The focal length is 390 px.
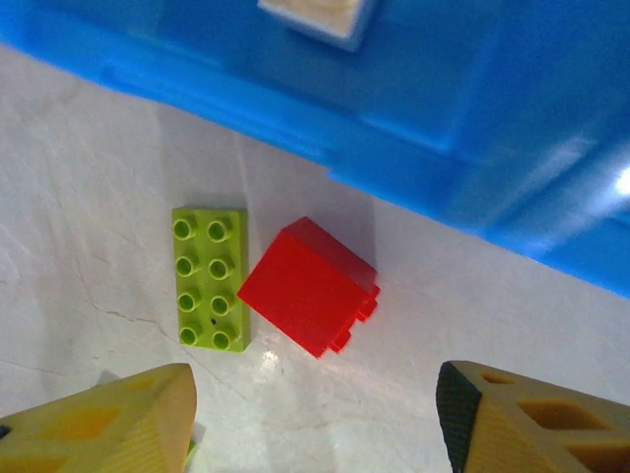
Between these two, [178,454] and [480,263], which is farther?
[480,263]

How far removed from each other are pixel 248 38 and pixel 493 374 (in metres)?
0.142

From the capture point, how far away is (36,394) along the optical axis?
0.719 feet

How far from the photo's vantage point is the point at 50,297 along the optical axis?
203 millimetres

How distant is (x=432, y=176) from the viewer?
9.4 cm

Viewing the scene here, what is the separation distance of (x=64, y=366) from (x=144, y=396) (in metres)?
0.176

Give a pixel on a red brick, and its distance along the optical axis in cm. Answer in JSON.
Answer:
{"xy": [310, 286], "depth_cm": 13.4}

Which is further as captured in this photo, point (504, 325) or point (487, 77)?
point (504, 325)

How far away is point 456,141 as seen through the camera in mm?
137

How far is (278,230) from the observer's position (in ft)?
0.545

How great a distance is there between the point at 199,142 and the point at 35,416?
4.88 inches

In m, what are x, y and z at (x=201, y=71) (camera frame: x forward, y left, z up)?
(0.104, 0.029, 0.045)

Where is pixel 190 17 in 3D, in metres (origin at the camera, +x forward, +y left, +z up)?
(0.154, 0.048, 0.089)

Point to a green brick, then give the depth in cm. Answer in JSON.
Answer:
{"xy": [210, 279], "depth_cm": 16.8}

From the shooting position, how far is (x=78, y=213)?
7.44 inches

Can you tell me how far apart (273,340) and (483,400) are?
0.387 ft

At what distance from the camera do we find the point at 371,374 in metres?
0.169

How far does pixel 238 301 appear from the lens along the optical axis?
0.166m
